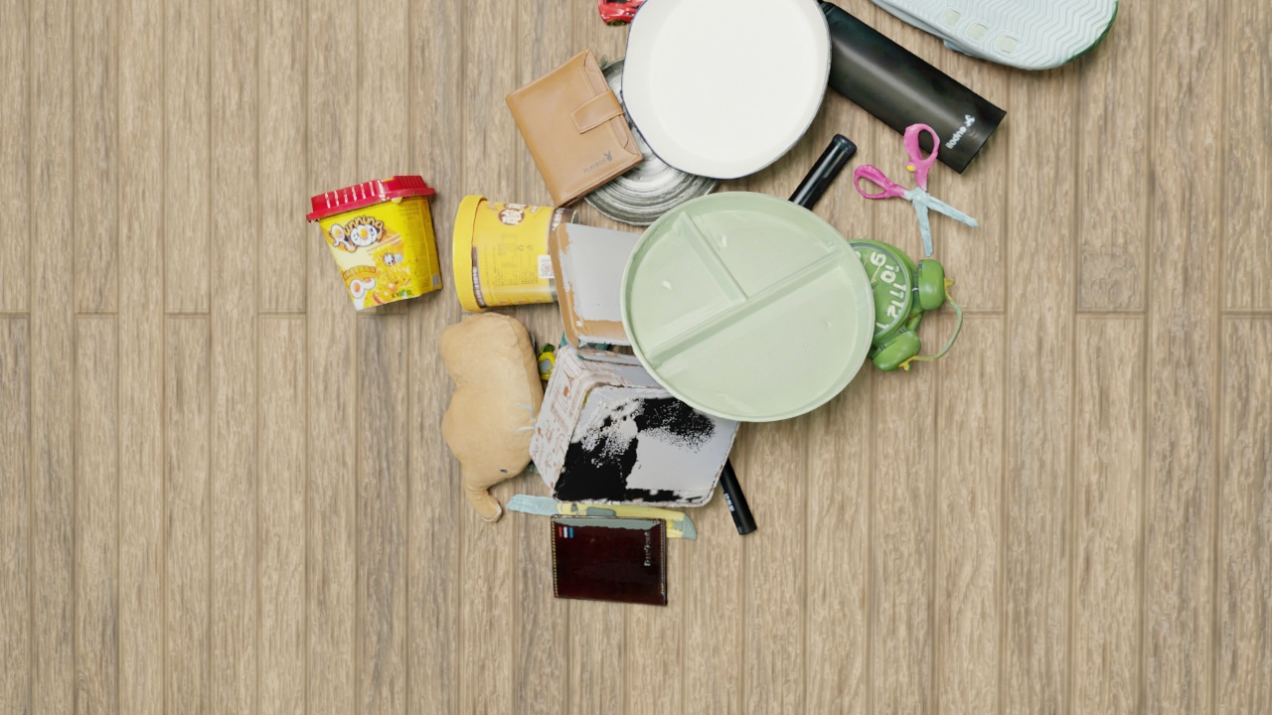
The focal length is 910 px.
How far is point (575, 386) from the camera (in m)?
0.948
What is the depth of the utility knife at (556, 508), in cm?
96.7
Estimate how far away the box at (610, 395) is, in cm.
86.3
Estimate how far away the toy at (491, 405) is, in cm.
95.0
